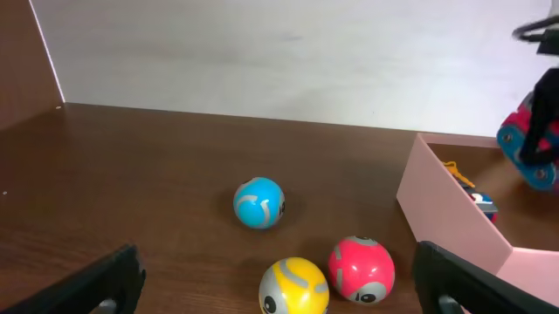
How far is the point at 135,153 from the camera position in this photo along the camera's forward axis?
485 millimetres

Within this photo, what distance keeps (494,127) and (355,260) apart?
549mm

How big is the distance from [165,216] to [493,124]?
2.166 feet

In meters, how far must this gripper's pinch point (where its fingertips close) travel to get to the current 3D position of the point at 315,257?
0.23

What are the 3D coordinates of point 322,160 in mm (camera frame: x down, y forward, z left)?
(5, 494, -74)

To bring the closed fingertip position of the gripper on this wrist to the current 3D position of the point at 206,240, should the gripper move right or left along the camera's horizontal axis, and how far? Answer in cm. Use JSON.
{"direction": "left", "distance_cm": 8.4}

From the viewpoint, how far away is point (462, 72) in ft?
1.82

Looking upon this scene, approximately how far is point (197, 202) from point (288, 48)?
0.36 metres

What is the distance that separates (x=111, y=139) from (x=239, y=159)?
251 millimetres

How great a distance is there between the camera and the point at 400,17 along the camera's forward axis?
0.52 m

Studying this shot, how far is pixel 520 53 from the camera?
526mm

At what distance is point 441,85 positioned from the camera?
0.57 m

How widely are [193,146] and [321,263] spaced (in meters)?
0.32

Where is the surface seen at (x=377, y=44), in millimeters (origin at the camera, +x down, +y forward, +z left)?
(-219, 547, -189)

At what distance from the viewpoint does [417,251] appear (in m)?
0.09

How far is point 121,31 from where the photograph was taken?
58.5cm

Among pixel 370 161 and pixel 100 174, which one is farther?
pixel 370 161

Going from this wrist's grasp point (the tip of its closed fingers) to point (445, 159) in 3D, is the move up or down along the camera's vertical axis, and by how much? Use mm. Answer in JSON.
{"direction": "up", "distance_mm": 32}

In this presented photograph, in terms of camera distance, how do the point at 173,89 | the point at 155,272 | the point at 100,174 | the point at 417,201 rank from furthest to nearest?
the point at 173,89 → the point at 100,174 → the point at 417,201 → the point at 155,272

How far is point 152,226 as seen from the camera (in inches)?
13.47

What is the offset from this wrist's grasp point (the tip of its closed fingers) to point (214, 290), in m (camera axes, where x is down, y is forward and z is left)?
(0.094, 0.177, 0.062)

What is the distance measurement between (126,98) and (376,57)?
1.839 feet

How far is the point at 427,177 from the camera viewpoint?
32.6cm

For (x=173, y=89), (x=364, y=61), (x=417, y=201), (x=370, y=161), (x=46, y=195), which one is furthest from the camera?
(x=173, y=89)

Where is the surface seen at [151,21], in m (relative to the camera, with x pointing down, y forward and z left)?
(-0.277, 0.570, 0.260)

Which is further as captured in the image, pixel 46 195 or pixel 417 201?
pixel 46 195

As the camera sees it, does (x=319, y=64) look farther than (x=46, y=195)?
Yes
